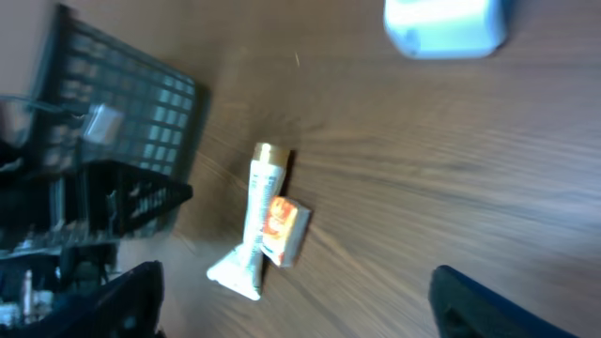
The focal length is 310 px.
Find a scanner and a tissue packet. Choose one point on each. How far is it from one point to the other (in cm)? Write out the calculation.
Scanner: at (446, 27), depth: about 24.2 cm
Tissue packet: at (284, 230), depth: about 35.1 cm
Offset in the image plane: about 22.9 cm
Depth offset = 35.1 - 24.2 = 10.9 cm
Total distance = sqrt(offset in the image plane^2 + depth offset^2) = sqrt(22.9^2 + 10.9^2) = 25.4 cm
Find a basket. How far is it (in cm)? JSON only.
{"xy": [160, 116], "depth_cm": 56.0}
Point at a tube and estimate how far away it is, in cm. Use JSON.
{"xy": [252, 221], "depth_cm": 37.7}
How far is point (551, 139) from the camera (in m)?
0.215
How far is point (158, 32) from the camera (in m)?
0.931
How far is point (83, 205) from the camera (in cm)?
27.4
